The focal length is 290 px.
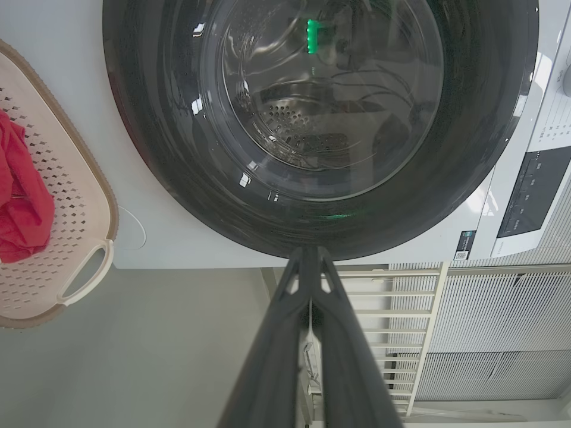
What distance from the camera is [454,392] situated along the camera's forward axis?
7.053ft

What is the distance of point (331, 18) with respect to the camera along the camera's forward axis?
0.367 meters

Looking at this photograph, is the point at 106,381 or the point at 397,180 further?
the point at 106,381

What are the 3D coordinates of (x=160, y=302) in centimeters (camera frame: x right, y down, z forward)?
(-36.8, 26.3, 86.4)

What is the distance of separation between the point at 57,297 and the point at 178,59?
1.194 ft

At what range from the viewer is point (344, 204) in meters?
0.477

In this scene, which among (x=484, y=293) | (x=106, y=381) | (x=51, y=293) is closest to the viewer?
(x=51, y=293)

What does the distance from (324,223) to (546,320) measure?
217.1 cm

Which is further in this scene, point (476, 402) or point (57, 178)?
point (476, 402)

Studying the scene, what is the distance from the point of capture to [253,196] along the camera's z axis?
1.619 ft

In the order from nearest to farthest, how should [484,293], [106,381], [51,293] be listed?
[51,293]
[106,381]
[484,293]

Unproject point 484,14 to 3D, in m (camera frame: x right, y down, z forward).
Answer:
(0.215, -0.217, 0.293)

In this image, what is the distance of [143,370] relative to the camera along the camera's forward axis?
0.789 metres

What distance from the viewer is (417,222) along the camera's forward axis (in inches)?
16.81

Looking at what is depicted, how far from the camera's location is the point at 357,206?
0.469m

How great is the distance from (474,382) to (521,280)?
1.040m

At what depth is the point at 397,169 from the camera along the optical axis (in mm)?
432

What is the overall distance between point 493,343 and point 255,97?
2346mm

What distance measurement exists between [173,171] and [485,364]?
254.9cm

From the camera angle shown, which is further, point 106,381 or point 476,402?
point 476,402

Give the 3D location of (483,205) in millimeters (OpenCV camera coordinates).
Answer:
(323, -15, 443)

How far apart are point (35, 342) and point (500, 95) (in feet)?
2.599

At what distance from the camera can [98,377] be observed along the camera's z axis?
63.4 centimetres
